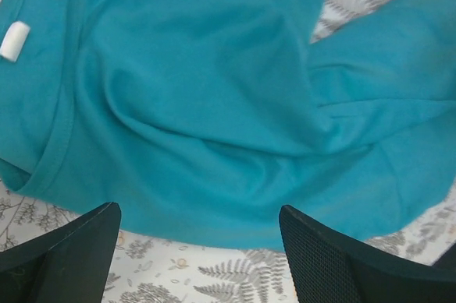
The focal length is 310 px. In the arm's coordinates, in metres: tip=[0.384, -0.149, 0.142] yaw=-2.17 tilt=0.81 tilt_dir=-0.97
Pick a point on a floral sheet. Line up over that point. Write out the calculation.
Floral sheet: pixel (179, 299)
Going straight down, the gripper lands at: (153, 179)
Gap right in the image ≈ 0.026 m
Gap up in the image ≈ -0.120 m
Image right, in the arm's axes = (cos(yaw), sin(yaw)) = (cos(-2.17), sin(-2.17)) = (-0.564, -0.826)
Image up, in the arm's axes = (-sin(yaw), cos(yaw)) = (0.826, -0.564)
Move = gap right × image right + gap up × image up = 0.026 × (-0.564, -0.826) + (-0.120) × (0.826, -0.564) = (-0.114, 0.046) m
Goal = tip + move = (0.384, -0.149) + (-0.114, 0.046) = (0.270, -0.103) m
Length of the move = √((-0.114)² + 0.046²) = 0.123 m
Lined up before the move (within 0.02 m)? 0.123 ≥ 0.02, so no
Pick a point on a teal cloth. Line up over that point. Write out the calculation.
Teal cloth: pixel (184, 103)
Going straight down, the gripper lands at: (153, 179)
Gap right in the image ≈ 0.026 m
Gap up in the image ≈ 0.060 m
Image right, in the arm's axes = (cos(yaw), sin(yaw)) = (cos(-2.17), sin(-2.17)) = (-0.564, -0.826)
Image up, in the arm's axes = (-sin(yaw), cos(yaw)) = (0.826, -0.564)
Move = gap right × image right + gap up × image up = 0.026 × (-0.564, -0.826) + 0.060 × (0.826, -0.564) = (0.035, -0.055) m
Goal = tip + move = (0.384, -0.149) + (0.035, -0.055) = (0.419, -0.204) m
Length of the move = √(0.035² + (-0.055)²) = 0.065 m
Lined up before the move (within 0.02 m)? 0.065 ≥ 0.02, so no
